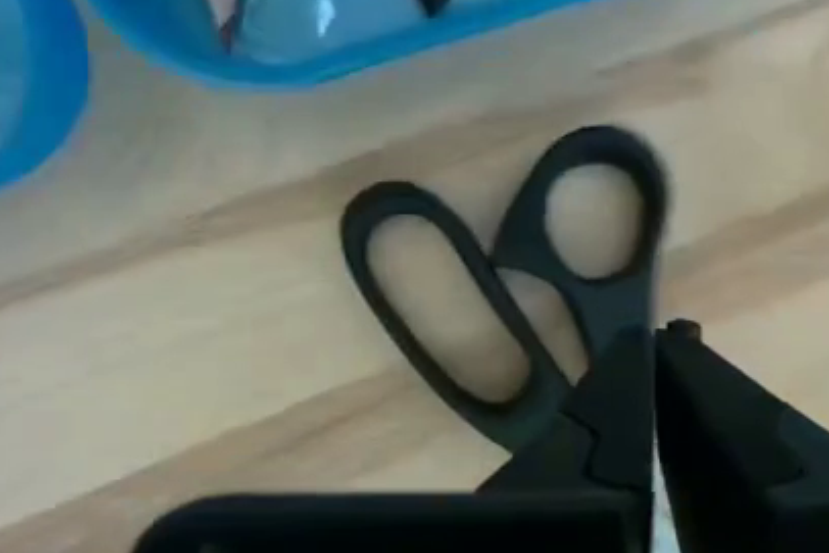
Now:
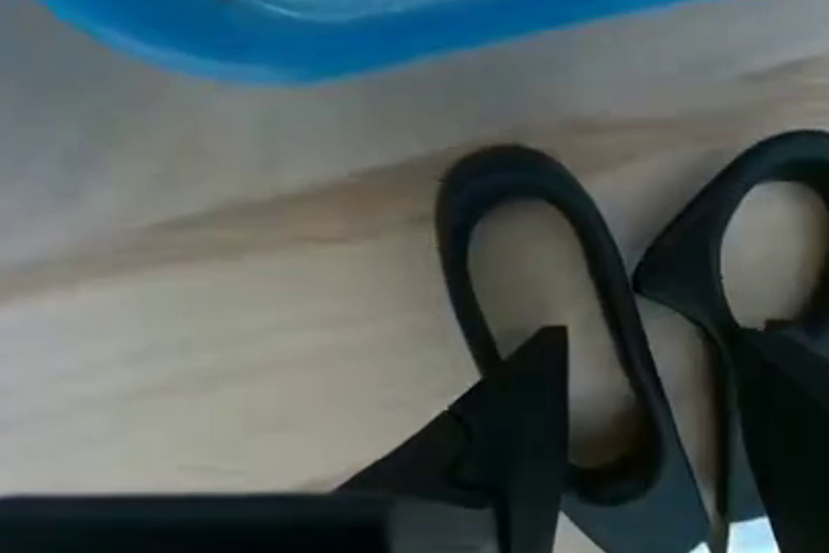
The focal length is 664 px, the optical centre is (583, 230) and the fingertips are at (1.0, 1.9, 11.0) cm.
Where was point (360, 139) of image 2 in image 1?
[324, 138]
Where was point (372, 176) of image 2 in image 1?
[329, 173]
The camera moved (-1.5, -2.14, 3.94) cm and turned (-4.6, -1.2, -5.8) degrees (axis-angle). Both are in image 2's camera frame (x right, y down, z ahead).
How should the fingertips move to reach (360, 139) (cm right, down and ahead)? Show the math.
Match in image 1: (324, 138)
Lens distortion: small
Without the rotation = (324, 138) rotated by (4.6, 1.2, 5.8) degrees = (349, 59)
Parallax in y = 59 - 139 = -80 px
Pixels from centre = 59 - 230 = -171 px
Depth = (focal length · move down - pixels from centre · move ahead) / parallax = (664 · (-2.14) - (-171) · 3.94) / (-80) = (-1420.96 - (-673.74)) / (-80) = -747.22 / (-80) = 9.3 cm
Right of the camera = (x - centre x) · depth / focal length = (360 - 583) · 9.3 / 664 = -3.1 cm
Down from the camera = (y - centre y) · depth / focal length = (139 - 230) · 9.3 / 664 = -1.3 cm
From the fingertips = (right, down, depth) - fingertips = (-3.1, -1.3, 9.3) - (1.0, 1.9, 11.0) = (-4.1, -3.2, -1.7) cm
If I closed now, would that point be between the fingertips? no
